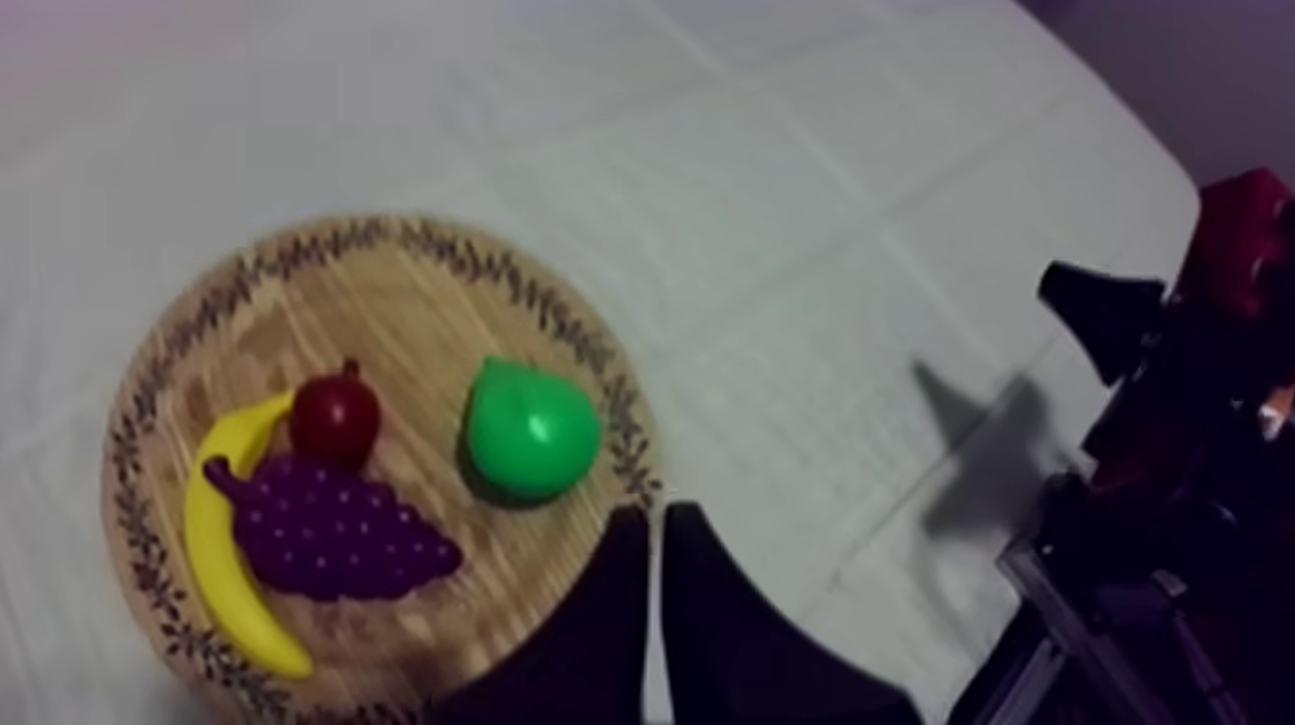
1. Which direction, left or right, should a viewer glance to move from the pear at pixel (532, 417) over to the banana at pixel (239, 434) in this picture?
Left.
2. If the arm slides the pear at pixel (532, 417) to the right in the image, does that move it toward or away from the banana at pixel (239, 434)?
Away from.
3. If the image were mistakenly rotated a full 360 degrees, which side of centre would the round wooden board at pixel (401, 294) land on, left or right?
Left.
